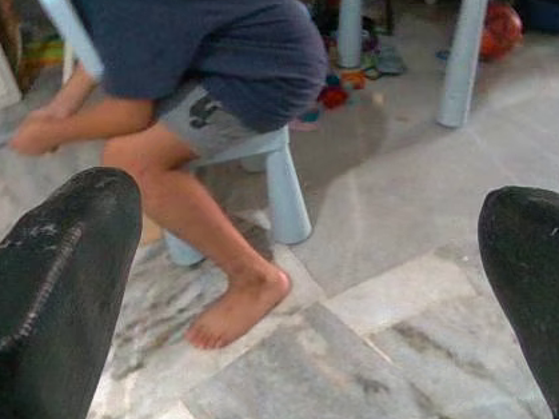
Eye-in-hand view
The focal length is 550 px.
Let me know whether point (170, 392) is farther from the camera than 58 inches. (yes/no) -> no
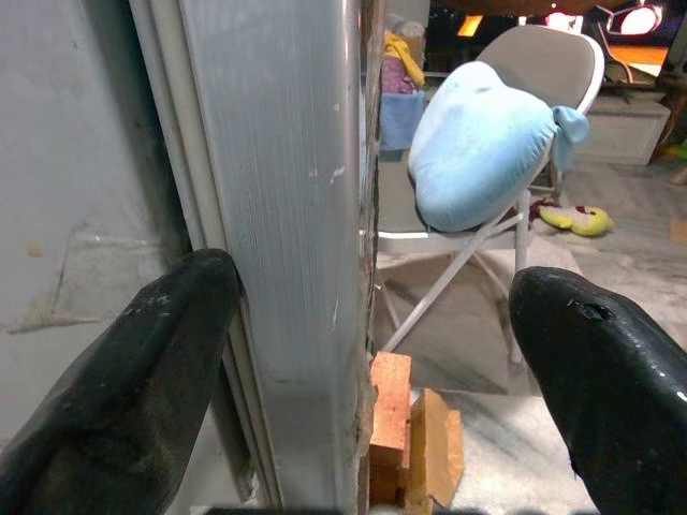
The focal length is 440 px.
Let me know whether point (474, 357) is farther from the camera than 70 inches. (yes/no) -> no
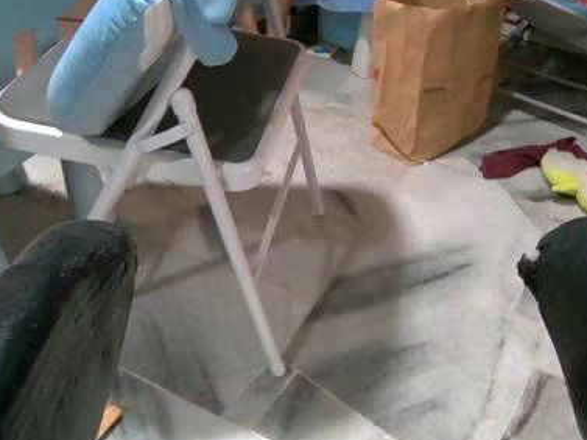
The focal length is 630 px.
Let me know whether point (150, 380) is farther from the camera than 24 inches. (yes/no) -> yes
